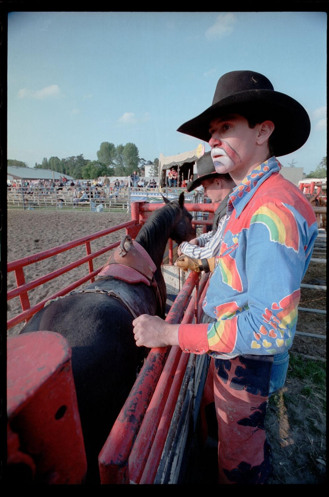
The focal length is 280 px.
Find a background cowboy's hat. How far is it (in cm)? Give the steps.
Pixel: (203, 171)
Edge pixels: (191, 191), (211, 155)
Span in the image = √((211 − 191)² + (191 − 155)²) = 41 px
Physical span ≈ 24.4 cm
Distance from the camera = focal length × physical span / span in the image = 280 × 24.4 / 41 = 166.6 cm
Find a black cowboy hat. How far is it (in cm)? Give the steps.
Pixel: (255, 106)
Edge pixels: (212, 100), (310, 123)
Span in the image = √((310 − 212)² + (123 − 100)²) = 101 px
Physical span ≈ 30.2 cm
Distance from the camera = focal length × physical span / span in the image = 280 × 30.2 / 101 = 83.7 cm
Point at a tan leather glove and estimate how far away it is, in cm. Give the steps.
Pixel: (195, 264)
Edge pixels: (175, 262), (214, 266)
Span in the image = √((214 − 175)² + (266 − 262)²) = 39 px
Physical span ≈ 18.5 cm
Distance from the camera = focal length × physical span / span in the image = 280 × 18.5 / 39 = 132.8 cm
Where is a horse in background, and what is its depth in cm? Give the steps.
Pixel: (112, 330)
Edge pixels: (86, 481), (165, 198)
Span in the image = √((165 − 86)² + (481 − 198)²) = 294 px
Physical span ≈ 112.0 cm
Distance from the camera = focal length × physical span / span in the image = 280 × 112.0 / 294 = 106.7 cm
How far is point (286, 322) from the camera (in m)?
0.639
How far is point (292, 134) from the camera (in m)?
0.888
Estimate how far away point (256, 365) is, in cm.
80.7
